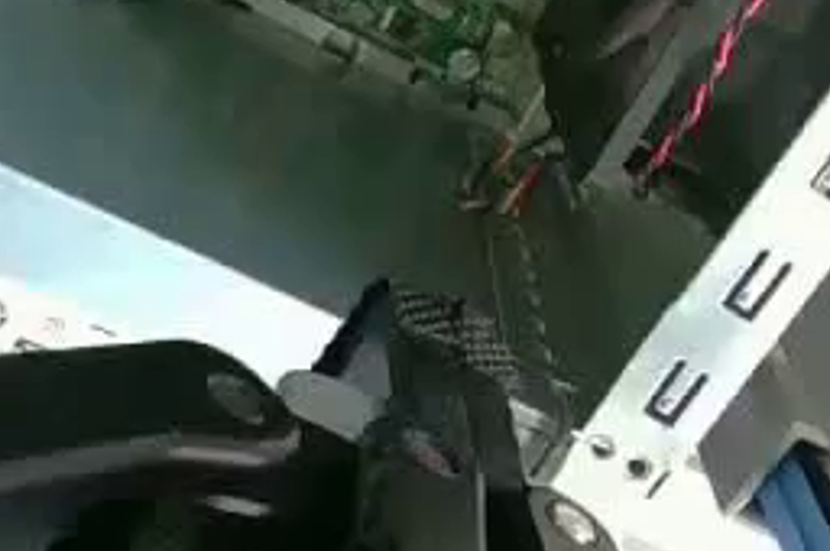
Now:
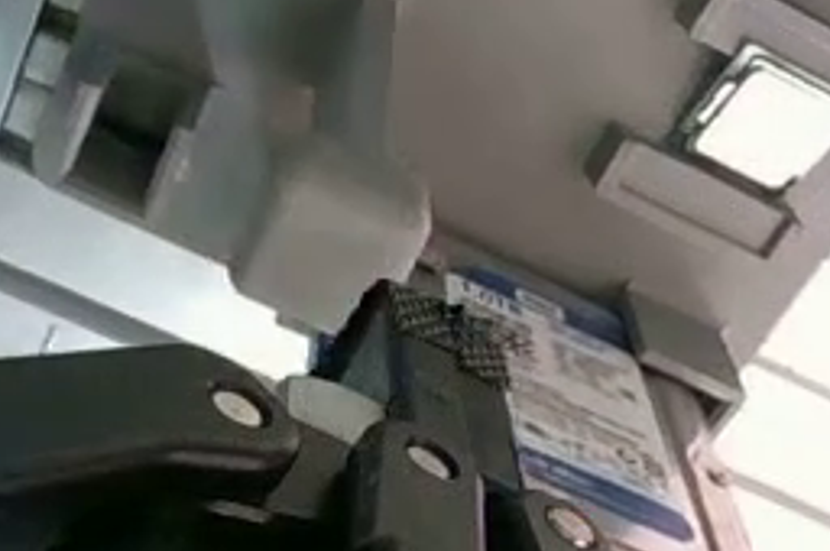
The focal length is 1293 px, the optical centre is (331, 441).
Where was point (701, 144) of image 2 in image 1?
out of view
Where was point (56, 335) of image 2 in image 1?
hidden
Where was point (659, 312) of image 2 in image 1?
out of view
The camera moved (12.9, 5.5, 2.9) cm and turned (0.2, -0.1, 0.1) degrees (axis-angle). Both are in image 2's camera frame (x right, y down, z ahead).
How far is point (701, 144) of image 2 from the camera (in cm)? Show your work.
Same point in image 1: out of view, so can't triangulate
Depth ≈ 34.6 cm
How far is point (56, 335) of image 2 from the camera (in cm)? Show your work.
Same point in image 1: hidden, so can't triangulate
Depth ≈ 40.2 cm
